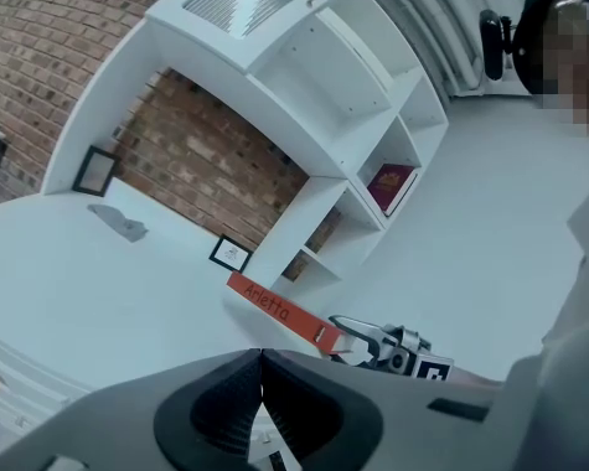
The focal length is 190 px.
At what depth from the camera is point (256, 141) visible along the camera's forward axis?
28.20 inches

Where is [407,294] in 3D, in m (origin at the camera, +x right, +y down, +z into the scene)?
(0.572, 0.276, 0.868)

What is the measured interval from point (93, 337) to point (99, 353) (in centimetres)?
2.7

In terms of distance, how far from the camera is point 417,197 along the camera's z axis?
43.05 inches

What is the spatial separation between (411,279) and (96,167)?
1.375 metres

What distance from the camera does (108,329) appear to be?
0.164 metres

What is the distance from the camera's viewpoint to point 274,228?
75.8cm

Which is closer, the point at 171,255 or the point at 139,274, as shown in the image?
the point at 139,274

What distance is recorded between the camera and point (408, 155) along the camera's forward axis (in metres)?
0.738

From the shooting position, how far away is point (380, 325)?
86.9 centimetres

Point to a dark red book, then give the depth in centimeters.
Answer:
[393, 185], 71.0 centimeters

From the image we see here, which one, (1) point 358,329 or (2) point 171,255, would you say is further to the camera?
(2) point 171,255

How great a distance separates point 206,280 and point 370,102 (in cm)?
83.7

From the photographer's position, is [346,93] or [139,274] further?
[346,93]

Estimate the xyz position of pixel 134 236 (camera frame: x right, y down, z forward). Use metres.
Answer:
(-0.425, -0.010, 0.393)

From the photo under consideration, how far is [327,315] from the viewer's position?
42.70 inches

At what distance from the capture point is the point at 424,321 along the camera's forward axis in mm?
748

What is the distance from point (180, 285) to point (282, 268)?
12.12 inches
